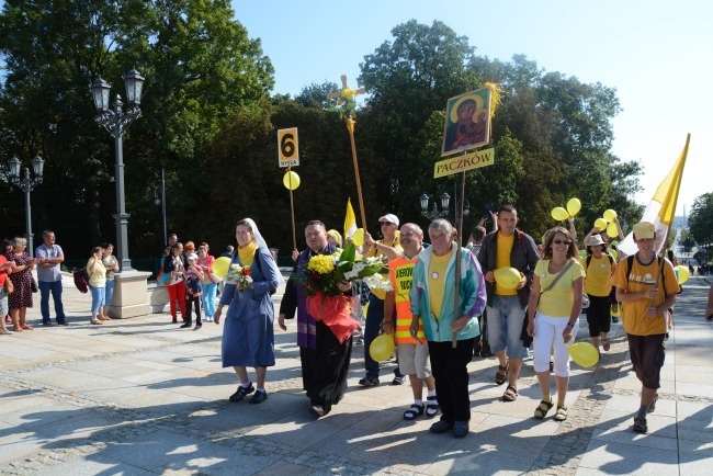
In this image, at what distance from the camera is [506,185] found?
31.7 m

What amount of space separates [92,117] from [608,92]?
111ft

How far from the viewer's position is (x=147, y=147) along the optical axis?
109 feet

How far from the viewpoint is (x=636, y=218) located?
4309cm

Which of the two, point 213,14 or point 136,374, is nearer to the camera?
point 136,374

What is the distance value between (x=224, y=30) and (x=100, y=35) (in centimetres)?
623

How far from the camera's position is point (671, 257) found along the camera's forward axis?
9.30 metres

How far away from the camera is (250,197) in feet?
106

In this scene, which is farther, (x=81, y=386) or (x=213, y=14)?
(x=213, y=14)

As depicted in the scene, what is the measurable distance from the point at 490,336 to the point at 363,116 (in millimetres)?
30667

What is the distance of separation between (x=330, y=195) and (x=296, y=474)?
29094 millimetres

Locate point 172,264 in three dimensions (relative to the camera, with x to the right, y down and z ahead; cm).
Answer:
(-373, 55, 1186)

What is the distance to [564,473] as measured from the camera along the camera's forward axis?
4035 millimetres

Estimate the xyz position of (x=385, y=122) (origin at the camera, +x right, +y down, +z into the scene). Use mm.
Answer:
(1695, -6746, 34031)

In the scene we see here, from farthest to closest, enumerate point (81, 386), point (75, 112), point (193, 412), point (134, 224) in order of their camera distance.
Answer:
point (134, 224) > point (75, 112) > point (81, 386) > point (193, 412)

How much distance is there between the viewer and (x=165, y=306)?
14.0 metres

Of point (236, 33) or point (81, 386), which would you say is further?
point (236, 33)

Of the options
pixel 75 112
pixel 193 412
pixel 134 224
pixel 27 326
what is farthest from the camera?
pixel 134 224

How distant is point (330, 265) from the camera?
5.21m

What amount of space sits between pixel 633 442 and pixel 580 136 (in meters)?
39.1

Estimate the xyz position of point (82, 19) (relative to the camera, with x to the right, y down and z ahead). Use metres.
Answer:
(-13.32, -10.65, 28.41)

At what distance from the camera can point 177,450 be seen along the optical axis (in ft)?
15.2

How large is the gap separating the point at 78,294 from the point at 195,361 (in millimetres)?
12897
